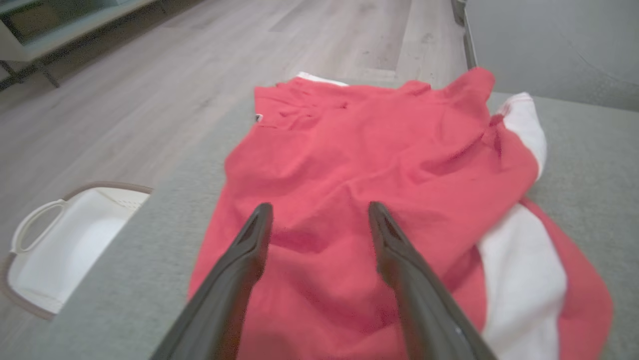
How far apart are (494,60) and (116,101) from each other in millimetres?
1442

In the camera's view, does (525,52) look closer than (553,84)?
No

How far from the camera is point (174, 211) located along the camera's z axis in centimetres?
19.5

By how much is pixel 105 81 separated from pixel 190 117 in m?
0.71

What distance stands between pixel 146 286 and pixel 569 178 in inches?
12.18

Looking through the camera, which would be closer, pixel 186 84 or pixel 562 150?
pixel 562 150

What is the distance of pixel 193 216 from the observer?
188 millimetres

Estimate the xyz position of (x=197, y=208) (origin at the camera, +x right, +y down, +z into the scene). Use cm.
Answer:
(-9.6, 1.4, 19.3)

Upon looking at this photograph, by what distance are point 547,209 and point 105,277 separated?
12.01 inches

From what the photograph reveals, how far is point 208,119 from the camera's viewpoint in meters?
0.92

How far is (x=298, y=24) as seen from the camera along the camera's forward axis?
1.55m

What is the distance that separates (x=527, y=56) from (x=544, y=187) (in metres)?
0.54

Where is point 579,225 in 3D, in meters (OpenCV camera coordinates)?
(0.166, 0.022, 0.147)

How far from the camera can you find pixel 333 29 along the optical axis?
1466 millimetres

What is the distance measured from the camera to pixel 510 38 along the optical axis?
61.2 cm

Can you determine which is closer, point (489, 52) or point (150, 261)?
point (150, 261)

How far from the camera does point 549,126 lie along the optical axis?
219mm

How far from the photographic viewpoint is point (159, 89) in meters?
1.11

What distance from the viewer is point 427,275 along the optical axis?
0.07m

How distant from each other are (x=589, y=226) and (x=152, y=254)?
29.3 cm

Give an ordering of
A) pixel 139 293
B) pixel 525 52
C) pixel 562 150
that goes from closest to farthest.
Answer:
pixel 139 293
pixel 562 150
pixel 525 52

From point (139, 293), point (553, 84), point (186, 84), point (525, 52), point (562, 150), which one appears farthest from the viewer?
point (186, 84)

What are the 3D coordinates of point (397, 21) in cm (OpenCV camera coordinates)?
(49.6, -107.5, 151.1)
